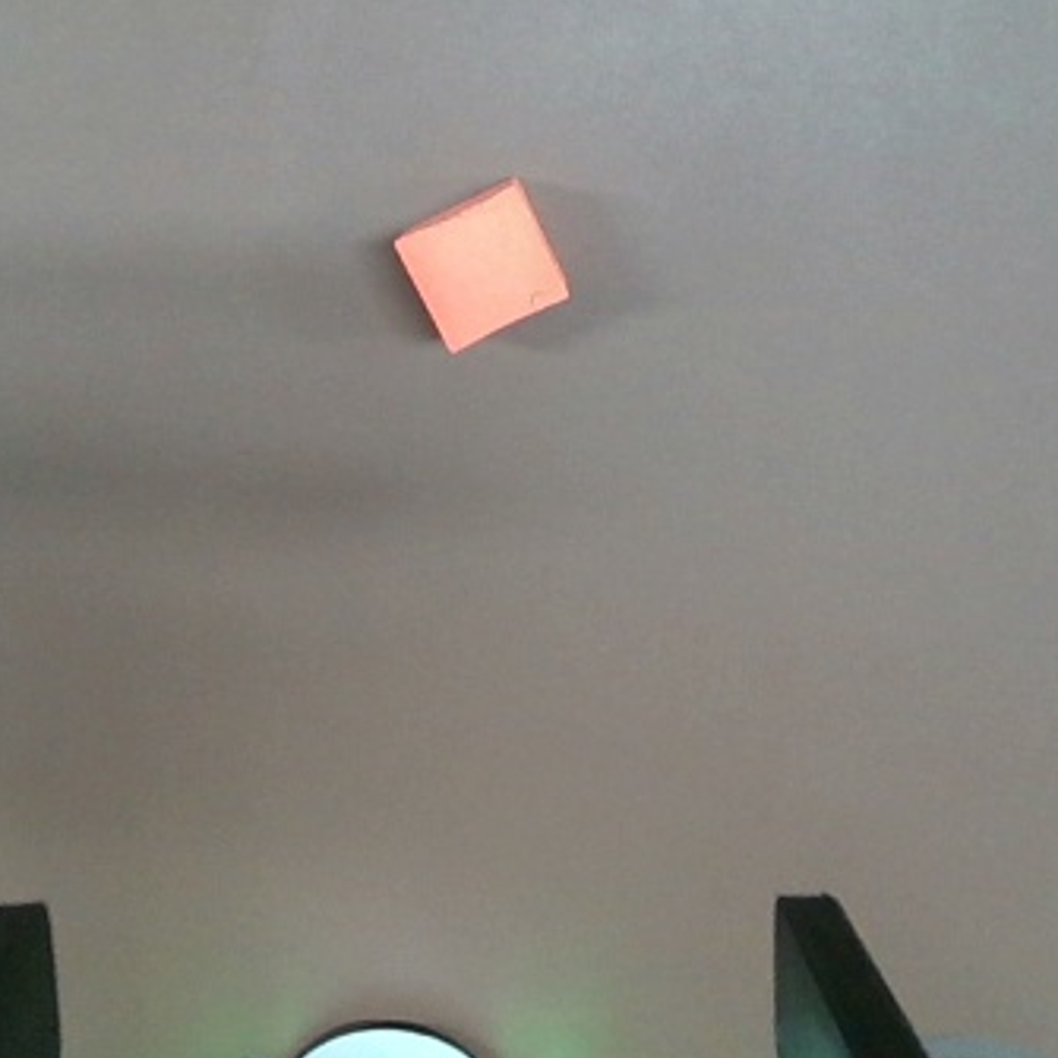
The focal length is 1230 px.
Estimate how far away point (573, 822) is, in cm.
73.3
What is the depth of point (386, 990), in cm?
77.5
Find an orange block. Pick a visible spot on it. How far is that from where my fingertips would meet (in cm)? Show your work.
Where the fingertips would meet: at (417, 917), depth ≈ 16.4 cm
Orange block: at (478, 260), depth ≈ 58.5 cm
Ahead = object depth − fingertip depth = 58.5 − 16.4 = 42.1 cm
Right of the fingertips ≈ 0.2 cm
Down from the fingertips ≈ -16.1 cm
Straight-line distance = √(ahead² + right² + down²) = √(42.1² + 0.2² + (-16.1)²) = 45.1 cm
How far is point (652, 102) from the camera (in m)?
0.607
